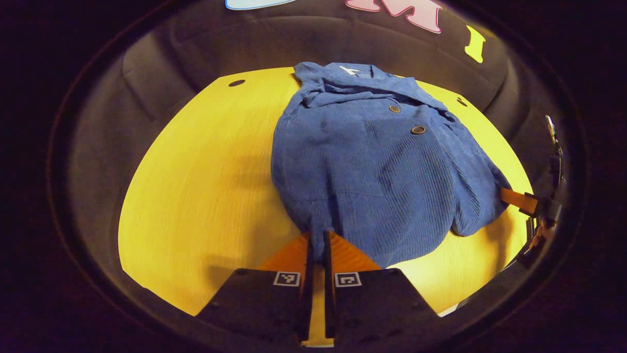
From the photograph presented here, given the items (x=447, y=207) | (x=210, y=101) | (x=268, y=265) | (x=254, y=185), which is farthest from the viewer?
(x=210, y=101)

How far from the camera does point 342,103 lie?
280mm

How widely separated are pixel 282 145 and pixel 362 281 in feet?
0.637

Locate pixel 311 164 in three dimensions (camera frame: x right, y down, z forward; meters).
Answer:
(-0.003, -0.016, 0.192)

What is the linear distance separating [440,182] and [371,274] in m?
0.141

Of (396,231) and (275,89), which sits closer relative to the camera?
(396,231)

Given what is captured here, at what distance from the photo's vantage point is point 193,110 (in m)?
0.330

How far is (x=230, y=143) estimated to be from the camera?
24.3cm

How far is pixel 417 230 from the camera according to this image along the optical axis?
134mm

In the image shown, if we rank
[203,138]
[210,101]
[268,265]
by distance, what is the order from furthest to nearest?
[210,101], [203,138], [268,265]

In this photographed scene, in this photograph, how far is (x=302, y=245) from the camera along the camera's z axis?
0.114 metres

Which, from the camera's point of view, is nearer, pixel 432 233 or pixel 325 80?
pixel 432 233

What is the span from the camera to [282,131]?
9.05 inches

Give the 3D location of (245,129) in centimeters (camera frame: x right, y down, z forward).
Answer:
(-11.8, -9.1, 26.0)

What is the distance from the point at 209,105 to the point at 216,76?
27.7cm

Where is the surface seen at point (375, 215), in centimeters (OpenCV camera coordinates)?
(5.9, 4.3, 14.6)

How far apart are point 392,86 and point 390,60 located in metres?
0.252

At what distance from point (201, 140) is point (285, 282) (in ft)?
0.987

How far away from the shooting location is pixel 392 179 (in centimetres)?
16.5

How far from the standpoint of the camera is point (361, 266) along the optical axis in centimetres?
8.3

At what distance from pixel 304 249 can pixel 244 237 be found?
84mm

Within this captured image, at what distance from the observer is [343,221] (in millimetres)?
144

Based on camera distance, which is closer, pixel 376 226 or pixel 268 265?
pixel 268 265
